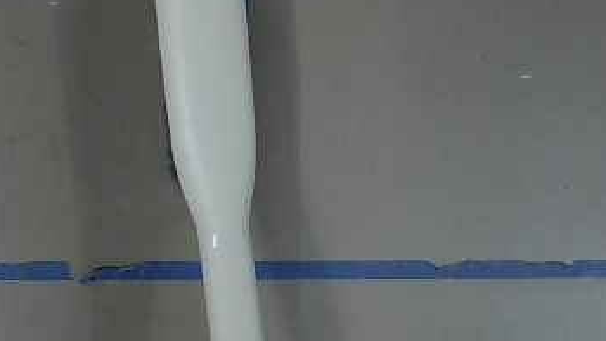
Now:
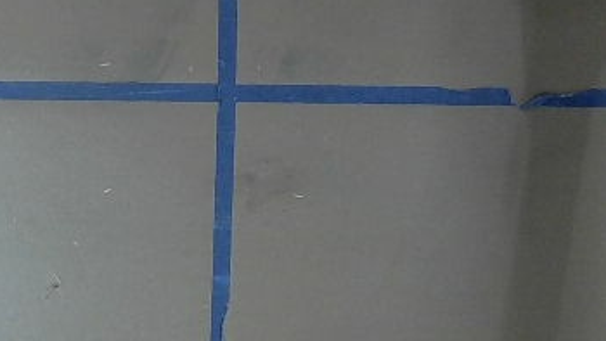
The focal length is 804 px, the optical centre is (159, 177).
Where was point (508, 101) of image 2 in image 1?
[66, 275]
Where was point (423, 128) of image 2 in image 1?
out of view
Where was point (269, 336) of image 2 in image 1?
out of view
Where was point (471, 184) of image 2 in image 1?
out of view
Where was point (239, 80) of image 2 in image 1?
out of view
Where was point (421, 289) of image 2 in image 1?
out of view
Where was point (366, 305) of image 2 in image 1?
out of view
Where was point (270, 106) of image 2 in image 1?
out of view
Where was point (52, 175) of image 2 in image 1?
out of view
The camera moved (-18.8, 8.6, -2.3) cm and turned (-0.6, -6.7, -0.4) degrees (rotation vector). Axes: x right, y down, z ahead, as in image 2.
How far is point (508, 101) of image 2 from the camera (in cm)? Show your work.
Match in image 1: (66, 275)
Lens distortion: small
With the camera's turn undone = (66, 275) rotated by (0.6, 6.7, 0.4) degrees = (160, 266)
Shift in x = 160 - 508 = -348 px
Pixels from centre = 160 - 159 = 1 px
Depth = (focal length · move right - pixels from centre · move ahead) / shift = (804 · (-18.8) - 1 · (-2.3)) / (-348) = (-15115.2 - (-2.3)) / (-348) = -15112.9 / (-348) = 43.4 cm
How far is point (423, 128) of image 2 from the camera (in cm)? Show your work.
Match in image 1: out of view, so can't triangulate
Depth ≈ 43.6 cm
